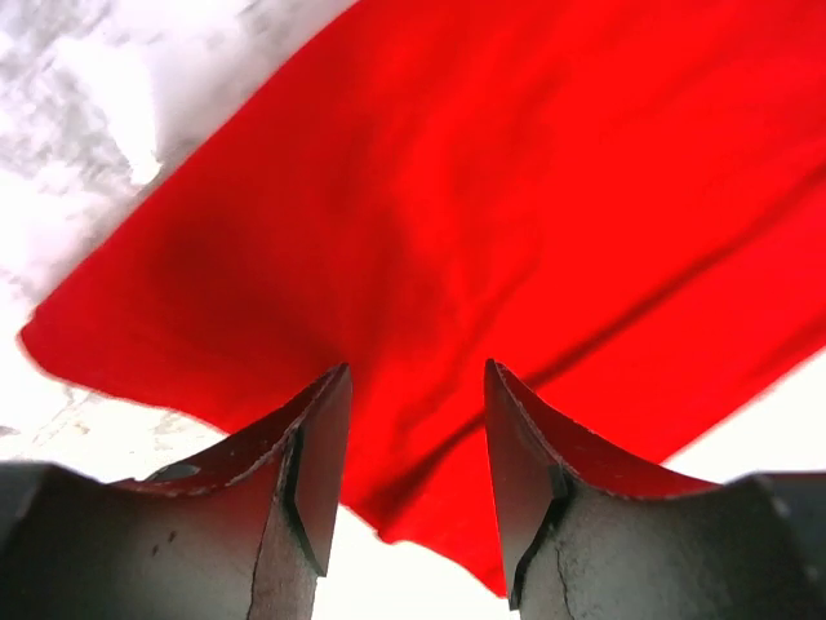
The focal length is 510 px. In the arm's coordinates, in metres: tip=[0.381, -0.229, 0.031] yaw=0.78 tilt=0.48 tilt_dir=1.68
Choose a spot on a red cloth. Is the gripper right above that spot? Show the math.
Red cloth: at (572, 190)
Going straight down, the gripper lands at: (401, 350)
Error right in the picture ~ 0.055 m
Error up in the picture ~ 0.047 m
Picture right, in the arm's axes = (cos(yaw), sin(yaw)) = (cos(0.78), sin(0.78)) = (0.711, 0.703)
Picture up, in the arm's axes = (-sin(yaw), cos(yaw)) = (-0.703, 0.711)
Move = error right * picture right + error up * picture up = 0.055 * (0.711, 0.703) + 0.047 * (-0.703, 0.711) = (0.006, 0.072) m
New position = tip + move = (0.381, -0.229) + (0.006, 0.072) = (0.387, -0.157) m
Distance to move = sqrt(0.006**2 + 0.072**2) = 0.072 m
Lined up (within 0.02 m)? 0.072 >= 0.02, so no
